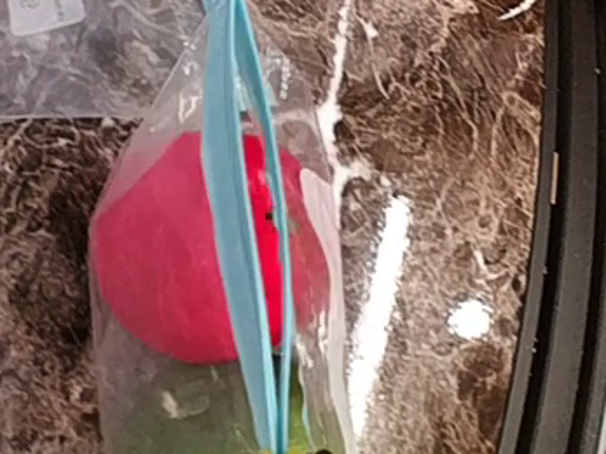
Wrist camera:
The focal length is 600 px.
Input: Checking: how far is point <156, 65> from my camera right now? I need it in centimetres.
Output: Approx. 24.6 cm.
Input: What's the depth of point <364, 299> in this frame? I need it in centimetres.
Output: Approx. 24.4 cm.
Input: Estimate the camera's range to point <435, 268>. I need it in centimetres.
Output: Approx. 25.6 cm.
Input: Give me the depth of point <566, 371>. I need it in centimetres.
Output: Approx. 25.9 cm.
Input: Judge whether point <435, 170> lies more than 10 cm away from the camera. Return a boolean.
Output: True
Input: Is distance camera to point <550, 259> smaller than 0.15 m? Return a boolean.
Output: False
